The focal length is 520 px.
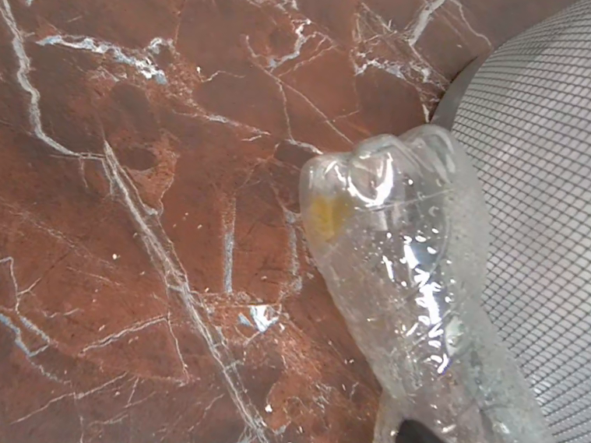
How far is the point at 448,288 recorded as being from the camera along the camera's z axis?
8.17 inches

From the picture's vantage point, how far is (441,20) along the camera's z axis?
303 millimetres

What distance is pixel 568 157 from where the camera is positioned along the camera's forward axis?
222 mm

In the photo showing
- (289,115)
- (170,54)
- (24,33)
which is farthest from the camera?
(289,115)

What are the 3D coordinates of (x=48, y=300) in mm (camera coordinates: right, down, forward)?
(-89, 28, 179)

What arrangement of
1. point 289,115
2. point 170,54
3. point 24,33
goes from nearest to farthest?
1. point 24,33
2. point 170,54
3. point 289,115

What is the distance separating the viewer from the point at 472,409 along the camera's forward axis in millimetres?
210

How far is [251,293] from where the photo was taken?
0.735 ft

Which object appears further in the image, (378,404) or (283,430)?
(378,404)

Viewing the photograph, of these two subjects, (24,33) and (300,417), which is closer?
(24,33)

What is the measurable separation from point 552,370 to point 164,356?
5.78 inches

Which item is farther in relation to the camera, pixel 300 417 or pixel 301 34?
pixel 301 34

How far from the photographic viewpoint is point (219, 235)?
0.720ft

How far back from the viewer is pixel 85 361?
0.18 m

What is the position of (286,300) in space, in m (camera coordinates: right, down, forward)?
(-0.006, 0.030, 0.233)

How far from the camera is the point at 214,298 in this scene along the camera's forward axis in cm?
21.5

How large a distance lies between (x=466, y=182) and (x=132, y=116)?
0.13 meters

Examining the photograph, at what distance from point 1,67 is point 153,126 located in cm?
6.5

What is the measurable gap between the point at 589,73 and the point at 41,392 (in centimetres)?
22.2

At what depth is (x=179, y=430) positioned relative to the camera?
0.20 metres

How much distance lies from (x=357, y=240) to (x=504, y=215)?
0.07m

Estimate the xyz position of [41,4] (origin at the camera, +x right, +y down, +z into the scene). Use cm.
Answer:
(-10.1, -8.2, 18.7)

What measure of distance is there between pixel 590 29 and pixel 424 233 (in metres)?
0.10
